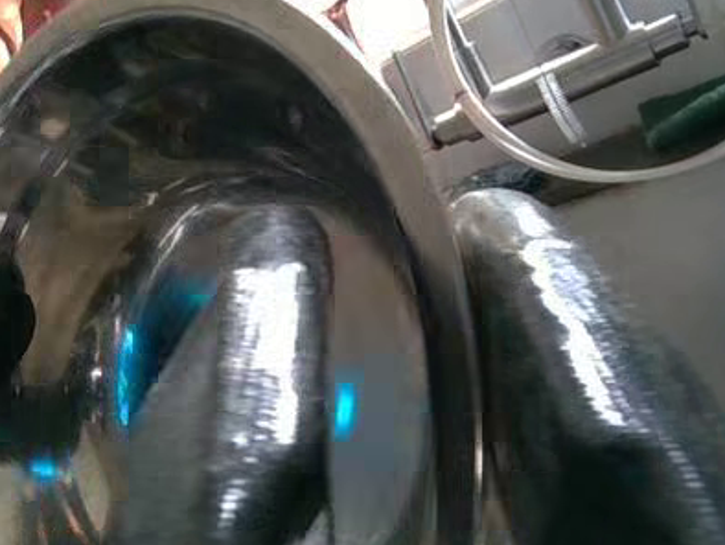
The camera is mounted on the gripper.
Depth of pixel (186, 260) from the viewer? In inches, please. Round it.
Around 6 in
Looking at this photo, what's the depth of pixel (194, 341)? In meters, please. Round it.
Around 0.07 m
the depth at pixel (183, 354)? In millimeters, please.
Around 66 mm
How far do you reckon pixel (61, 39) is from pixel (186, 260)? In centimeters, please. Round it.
Around 5 cm
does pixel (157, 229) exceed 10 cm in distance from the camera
Yes
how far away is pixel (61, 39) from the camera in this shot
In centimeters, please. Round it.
Around 14 cm
